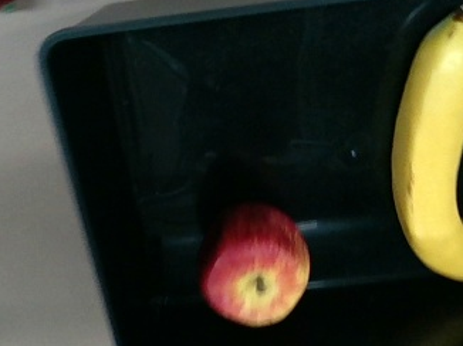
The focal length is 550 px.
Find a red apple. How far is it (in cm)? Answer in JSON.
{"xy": [256, 263], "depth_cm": 32.2}
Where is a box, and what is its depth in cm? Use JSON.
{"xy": [205, 101], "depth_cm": 34.0}
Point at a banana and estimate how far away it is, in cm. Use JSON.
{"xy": [455, 248], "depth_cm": 35.2}
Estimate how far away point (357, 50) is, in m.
0.33
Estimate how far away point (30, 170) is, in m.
0.36
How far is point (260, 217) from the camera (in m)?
0.34
